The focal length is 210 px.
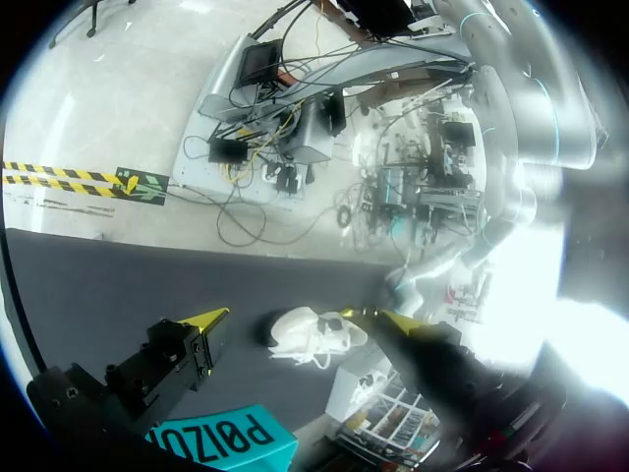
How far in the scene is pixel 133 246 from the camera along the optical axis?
0.230m

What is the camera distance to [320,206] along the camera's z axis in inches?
62.73

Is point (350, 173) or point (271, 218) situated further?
point (350, 173)

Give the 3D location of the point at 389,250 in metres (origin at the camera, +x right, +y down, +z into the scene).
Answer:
(0.974, 0.142, 2.342)

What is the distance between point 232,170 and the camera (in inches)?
37.76

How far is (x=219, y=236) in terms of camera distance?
1066 millimetres

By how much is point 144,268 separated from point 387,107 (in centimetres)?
296.7

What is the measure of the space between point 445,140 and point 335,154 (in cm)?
136.0

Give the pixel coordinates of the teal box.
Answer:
(227, 437)

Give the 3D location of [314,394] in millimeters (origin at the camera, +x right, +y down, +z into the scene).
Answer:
(25, 561, 591)

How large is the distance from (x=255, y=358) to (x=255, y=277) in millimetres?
196

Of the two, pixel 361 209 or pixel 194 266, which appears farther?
pixel 361 209

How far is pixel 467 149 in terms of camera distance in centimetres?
157.7

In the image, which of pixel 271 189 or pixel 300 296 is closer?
pixel 300 296

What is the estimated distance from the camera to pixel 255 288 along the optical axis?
15.32 inches

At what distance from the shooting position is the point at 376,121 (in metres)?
2.132

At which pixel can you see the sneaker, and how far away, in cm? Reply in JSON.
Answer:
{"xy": [313, 335], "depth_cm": 41.5}

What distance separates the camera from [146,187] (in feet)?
2.472

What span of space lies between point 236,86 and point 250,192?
1.829 feet
